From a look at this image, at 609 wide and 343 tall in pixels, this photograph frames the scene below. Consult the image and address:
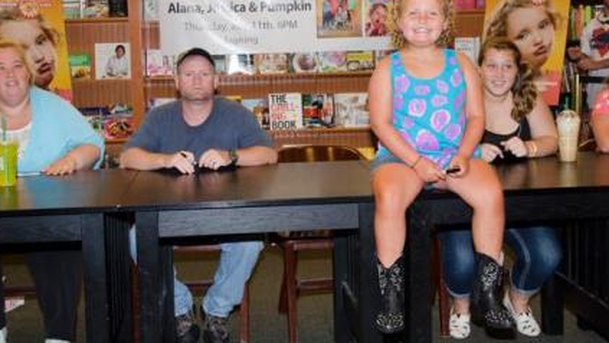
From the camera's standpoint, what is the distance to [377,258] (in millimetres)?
2681

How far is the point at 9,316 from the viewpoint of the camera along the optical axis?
4.01m

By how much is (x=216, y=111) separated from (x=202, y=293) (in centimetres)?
76

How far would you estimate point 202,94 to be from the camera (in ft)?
11.4

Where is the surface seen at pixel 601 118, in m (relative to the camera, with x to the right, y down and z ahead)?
(1.13, -0.20, 3.46)

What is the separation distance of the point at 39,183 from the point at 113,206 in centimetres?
58

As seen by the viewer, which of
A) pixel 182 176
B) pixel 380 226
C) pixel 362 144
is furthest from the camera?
pixel 362 144

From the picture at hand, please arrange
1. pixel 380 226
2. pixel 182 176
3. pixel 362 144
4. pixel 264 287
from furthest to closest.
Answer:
pixel 362 144, pixel 264 287, pixel 182 176, pixel 380 226

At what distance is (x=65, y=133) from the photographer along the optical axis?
3.42 m

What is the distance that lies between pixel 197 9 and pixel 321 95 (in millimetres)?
985

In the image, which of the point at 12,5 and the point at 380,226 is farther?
the point at 12,5

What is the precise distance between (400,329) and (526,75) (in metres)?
1.26

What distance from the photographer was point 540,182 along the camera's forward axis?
9.10ft

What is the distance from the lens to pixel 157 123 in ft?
11.7

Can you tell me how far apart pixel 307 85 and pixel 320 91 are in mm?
95

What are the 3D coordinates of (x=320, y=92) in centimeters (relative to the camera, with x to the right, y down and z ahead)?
(11, -52, 607)

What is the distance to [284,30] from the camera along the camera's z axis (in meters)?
5.84

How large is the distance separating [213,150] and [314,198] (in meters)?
0.82

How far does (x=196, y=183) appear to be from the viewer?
2.98 m

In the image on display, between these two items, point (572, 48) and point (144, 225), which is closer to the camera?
point (144, 225)

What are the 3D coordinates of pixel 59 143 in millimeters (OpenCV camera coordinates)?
(-916, -105, 3401)

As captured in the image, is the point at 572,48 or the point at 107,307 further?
the point at 572,48

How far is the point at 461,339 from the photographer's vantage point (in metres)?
3.51
